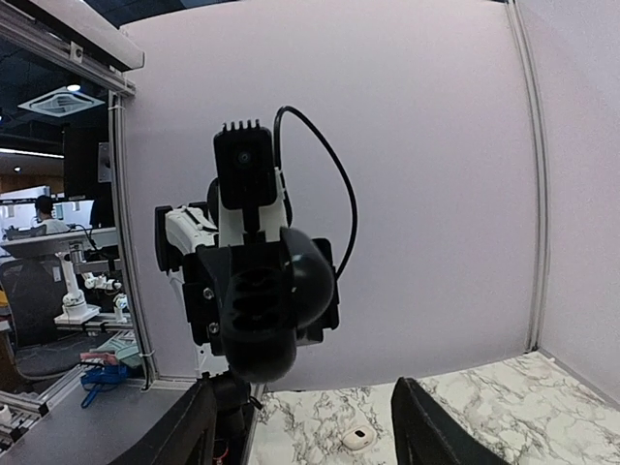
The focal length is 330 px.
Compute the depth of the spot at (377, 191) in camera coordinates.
70.6 centimetres
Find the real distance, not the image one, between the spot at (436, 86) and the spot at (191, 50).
57.2 centimetres
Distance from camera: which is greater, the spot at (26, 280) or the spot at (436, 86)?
the spot at (26, 280)
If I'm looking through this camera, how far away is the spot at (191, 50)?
66.7 centimetres
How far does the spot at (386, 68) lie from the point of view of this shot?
67.3 centimetres
